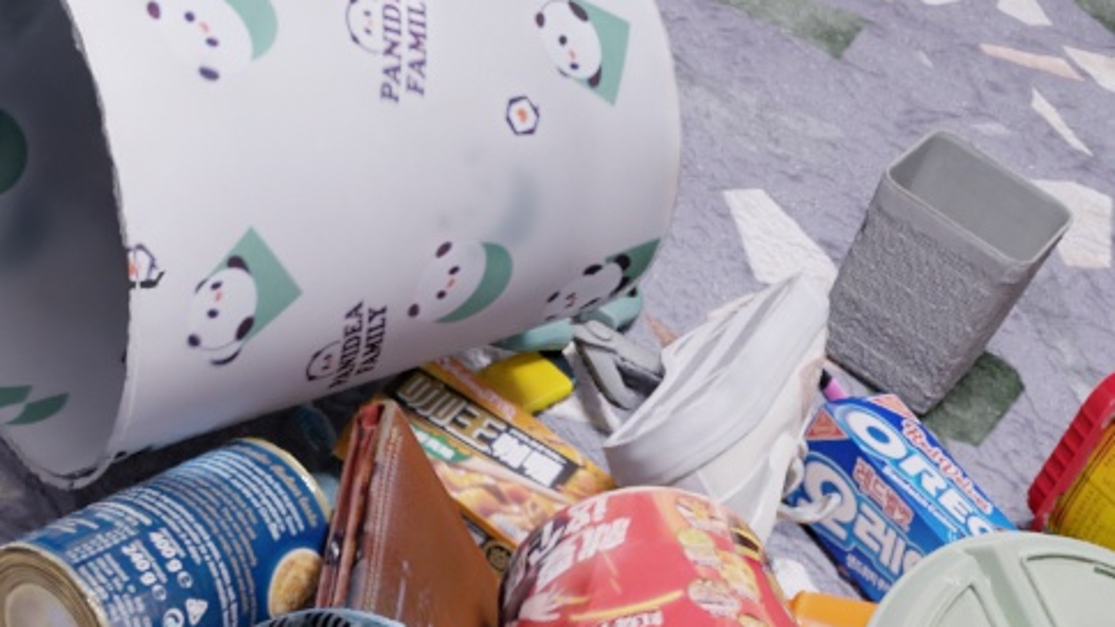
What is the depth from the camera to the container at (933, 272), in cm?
112.1
